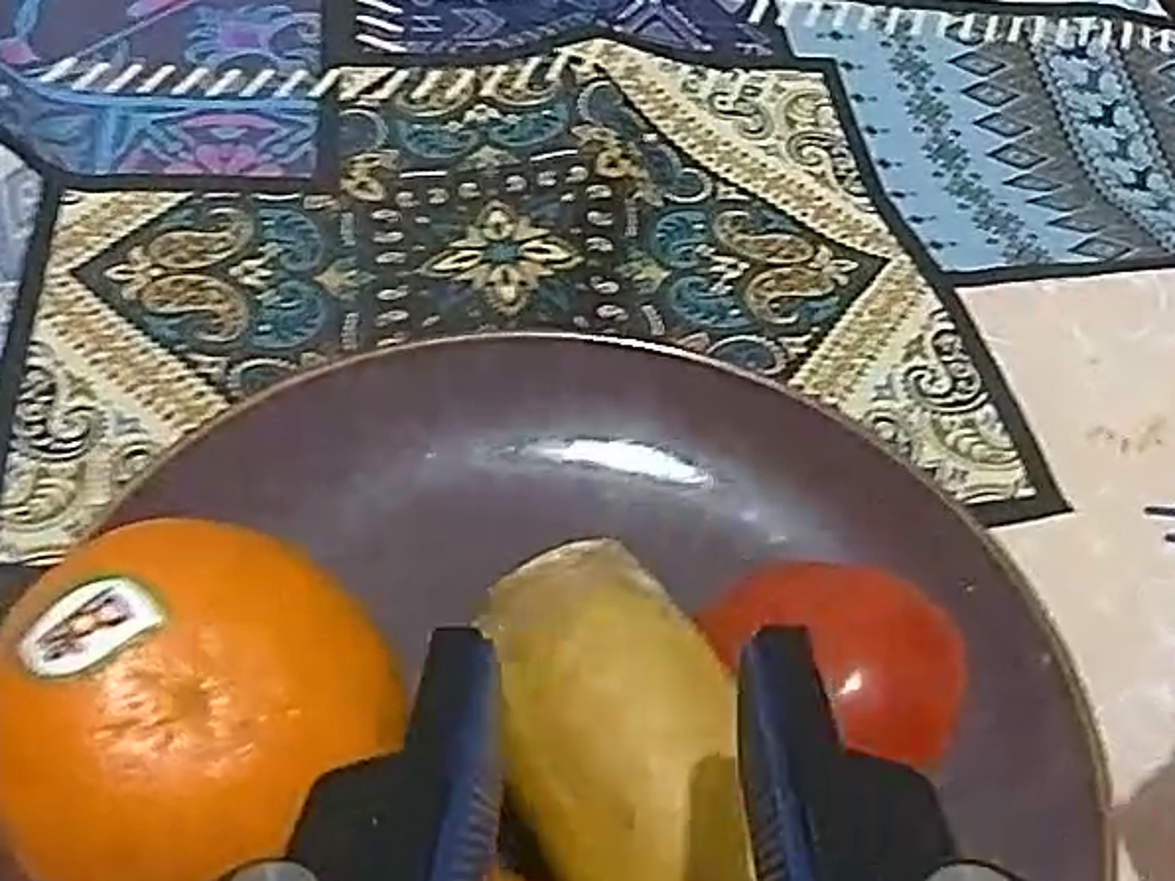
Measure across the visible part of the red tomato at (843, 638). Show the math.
Physical size ≈ 4.2 cm
Edge pixels: (752, 574), (958, 719)
Size in pixels = √((958 - 752)² + (719 - 574)²) = 252 px
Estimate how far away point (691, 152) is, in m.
0.352
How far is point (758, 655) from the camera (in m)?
0.117
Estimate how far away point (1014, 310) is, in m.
0.320
